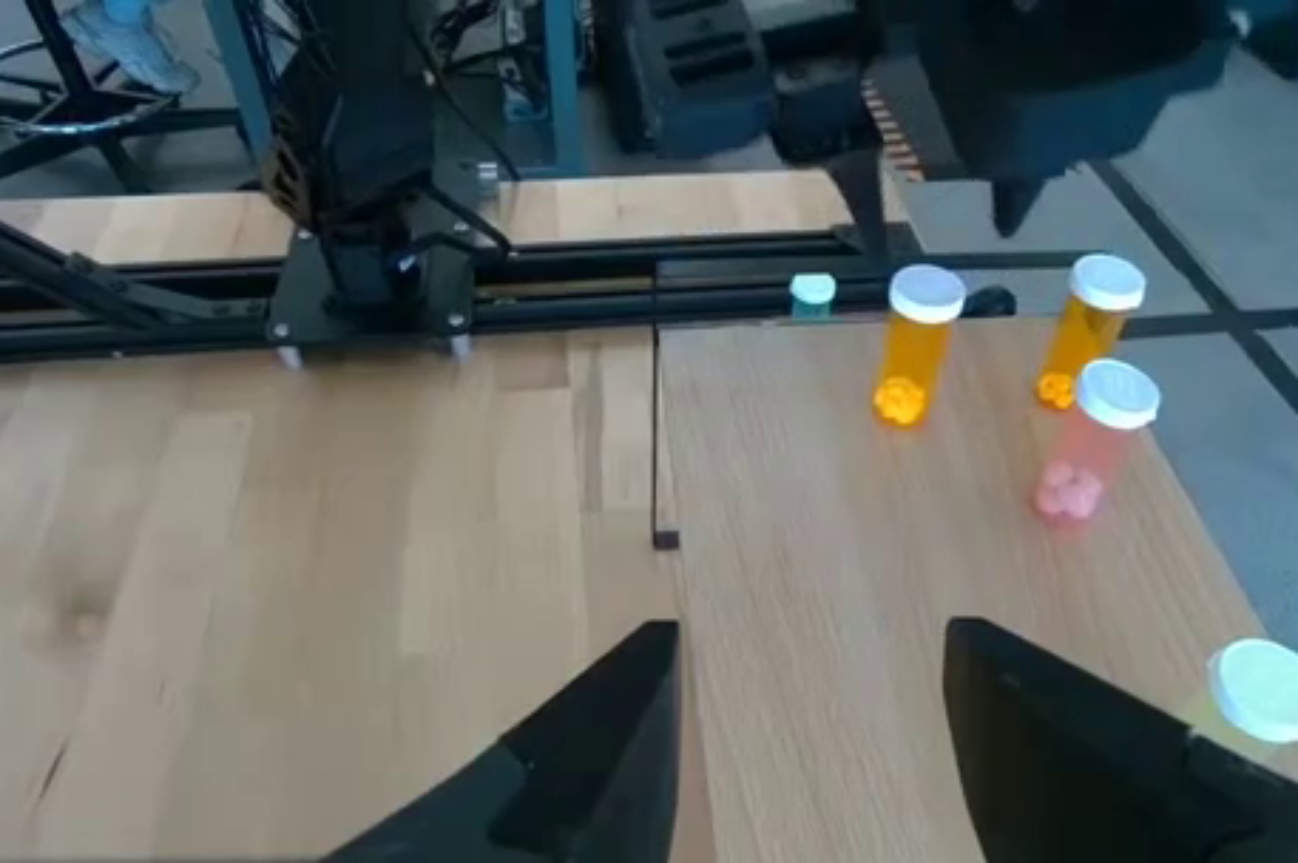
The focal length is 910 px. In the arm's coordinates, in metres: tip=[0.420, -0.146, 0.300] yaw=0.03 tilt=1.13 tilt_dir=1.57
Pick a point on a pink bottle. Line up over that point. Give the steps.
Pink bottle: at (1097, 444)
Where the gripper would land: below the picture
Offset right in the picture ≈ 0.114 m
Offset up in the picture ≈ 0.162 m
Picture right, in the arm's axes = (cos(yaw), sin(yaw)) = (cos(0.03), sin(0.03)) = (1.000, 0.030)
Picture up, in the arm's axes = (-sin(yaw), cos(yaw)) = (-0.030, 1.000)
Move = offset right × picture right + offset up × picture up = 0.114 × (1.000, 0.030) + 0.162 × (-0.030, 1.000) = (0.109, 0.165) m
Goal = tip + move = (0.420, -0.146) + (0.109, 0.165) = (0.529, 0.019) m
Distance to move = √(0.109² + 0.165²) = 0.198 m
Lined up already (within 0.02 m)? 0.198 ≥ 0.02, so no
